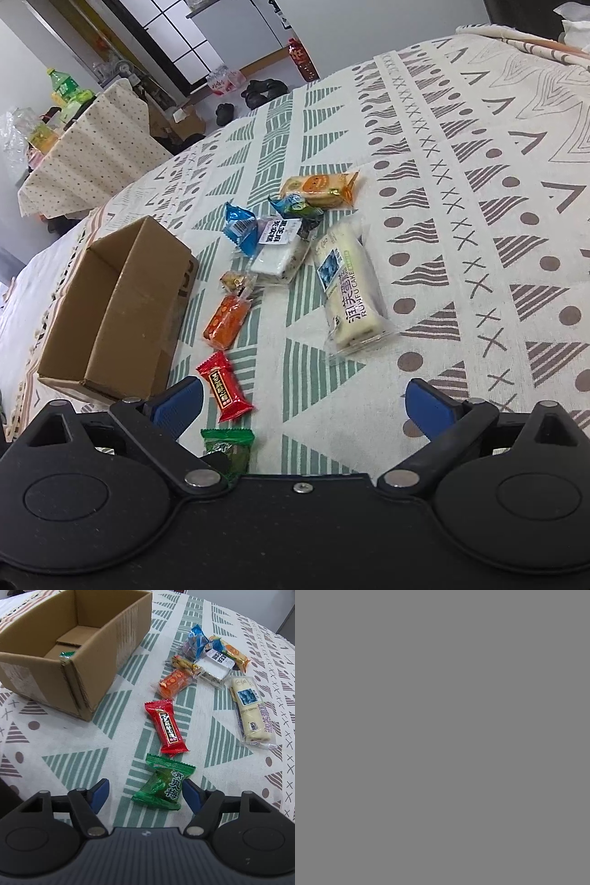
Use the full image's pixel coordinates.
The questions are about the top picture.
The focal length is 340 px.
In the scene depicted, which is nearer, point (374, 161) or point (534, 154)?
point (534, 154)

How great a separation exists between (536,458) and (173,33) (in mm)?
3540

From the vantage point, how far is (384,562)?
0.118 ft

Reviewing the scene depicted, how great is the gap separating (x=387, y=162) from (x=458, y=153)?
3.15 inches

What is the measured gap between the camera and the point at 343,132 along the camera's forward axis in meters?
0.416

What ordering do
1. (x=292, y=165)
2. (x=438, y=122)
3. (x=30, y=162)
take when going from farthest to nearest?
(x=30, y=162), (x=292, y=165), (x=438, y=122)

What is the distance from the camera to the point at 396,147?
34.6 centimetres

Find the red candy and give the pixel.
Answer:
(224, 386)

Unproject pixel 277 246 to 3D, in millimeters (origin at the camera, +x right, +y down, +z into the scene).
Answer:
(-17, -46, 317)

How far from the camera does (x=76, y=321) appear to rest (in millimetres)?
373

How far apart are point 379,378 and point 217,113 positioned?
6.947 ft

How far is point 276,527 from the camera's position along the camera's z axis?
45 mm

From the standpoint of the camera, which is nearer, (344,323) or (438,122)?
(344,323)

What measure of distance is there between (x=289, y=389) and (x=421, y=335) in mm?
109

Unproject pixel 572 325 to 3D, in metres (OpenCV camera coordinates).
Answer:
(0.180, 0.020, 0.165)

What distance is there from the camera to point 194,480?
0.054 metres

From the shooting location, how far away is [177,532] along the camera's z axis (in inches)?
1.63

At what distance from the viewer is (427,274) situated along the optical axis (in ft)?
0.811

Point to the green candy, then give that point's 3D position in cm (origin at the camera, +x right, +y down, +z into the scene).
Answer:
(228, 447), at (-5.3, 11.9, 24.3)
